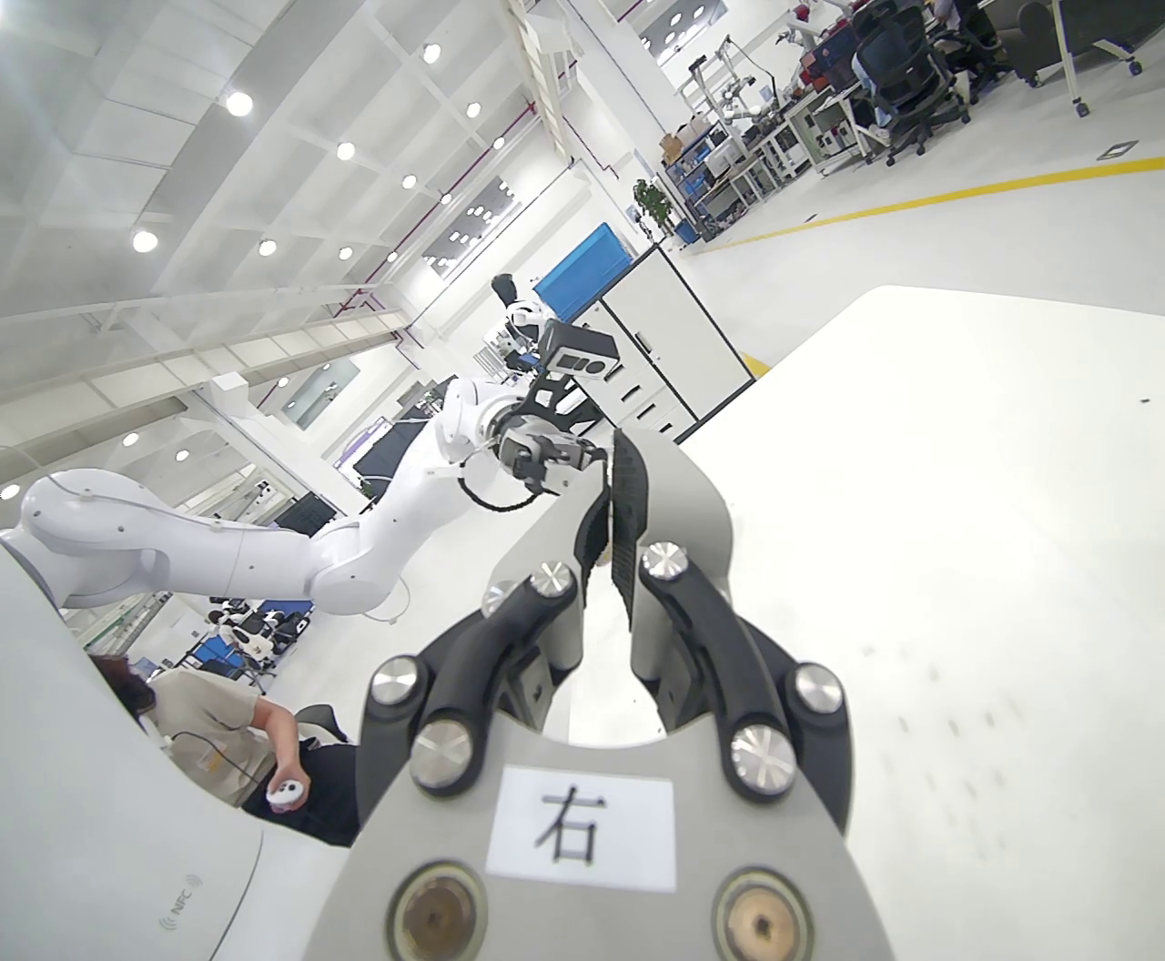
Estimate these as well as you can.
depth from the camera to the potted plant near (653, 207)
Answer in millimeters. I'd say 6136 mm.
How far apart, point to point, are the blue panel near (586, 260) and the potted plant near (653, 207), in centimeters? approx 460.2 cm
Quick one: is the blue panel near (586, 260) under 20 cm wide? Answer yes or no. no
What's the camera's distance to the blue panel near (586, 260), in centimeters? I'd estimate 238.1 cm.
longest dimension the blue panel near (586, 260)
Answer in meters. My estimate is 0.524 m.
